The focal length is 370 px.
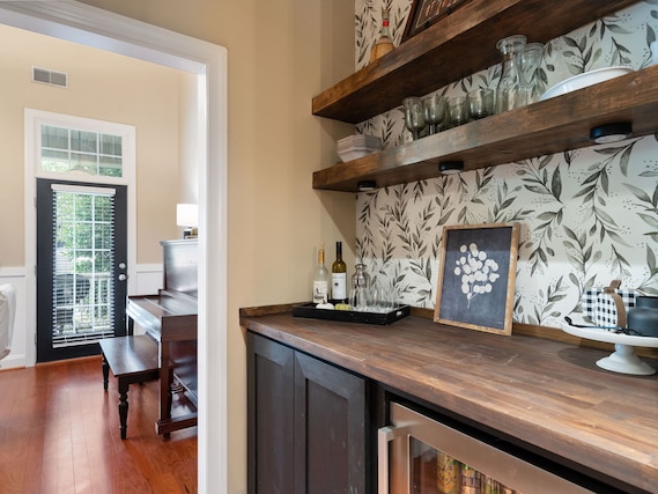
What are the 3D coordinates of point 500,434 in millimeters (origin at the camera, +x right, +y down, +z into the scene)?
(353, 387, 774)

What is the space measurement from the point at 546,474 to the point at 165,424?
236 centimetres

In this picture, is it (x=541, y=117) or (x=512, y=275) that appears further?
(x=512, y=275)

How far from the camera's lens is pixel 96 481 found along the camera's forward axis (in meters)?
1.93

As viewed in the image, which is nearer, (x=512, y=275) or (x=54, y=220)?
(x=512, y=275)

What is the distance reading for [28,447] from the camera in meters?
2.27

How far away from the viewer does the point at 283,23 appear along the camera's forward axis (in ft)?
5.83

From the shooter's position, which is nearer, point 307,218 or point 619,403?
point 619,403

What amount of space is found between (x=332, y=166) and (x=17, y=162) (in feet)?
12.7

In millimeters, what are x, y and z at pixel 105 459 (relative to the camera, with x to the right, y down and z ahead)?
(-1308, 1245, 2143)

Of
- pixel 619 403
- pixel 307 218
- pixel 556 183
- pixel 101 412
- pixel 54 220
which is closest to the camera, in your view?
pixel 619 403

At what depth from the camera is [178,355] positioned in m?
2.91

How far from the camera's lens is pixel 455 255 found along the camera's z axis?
1.53 m

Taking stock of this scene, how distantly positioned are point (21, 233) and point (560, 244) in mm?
4817

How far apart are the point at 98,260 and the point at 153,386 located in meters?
1.85

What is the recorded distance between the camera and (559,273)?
4.10 feet

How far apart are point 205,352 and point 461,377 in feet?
3.52

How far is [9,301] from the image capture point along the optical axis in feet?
8.06

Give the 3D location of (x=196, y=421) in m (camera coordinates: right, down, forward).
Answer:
(-0.91, 1.19, 2.52)

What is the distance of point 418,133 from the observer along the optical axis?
153cm

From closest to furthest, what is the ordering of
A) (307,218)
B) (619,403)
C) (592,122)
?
1. (619,403)
2. (592,122)
3. (307,218)

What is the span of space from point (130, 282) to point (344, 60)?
149 inches

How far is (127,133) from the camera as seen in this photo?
14.7 feet
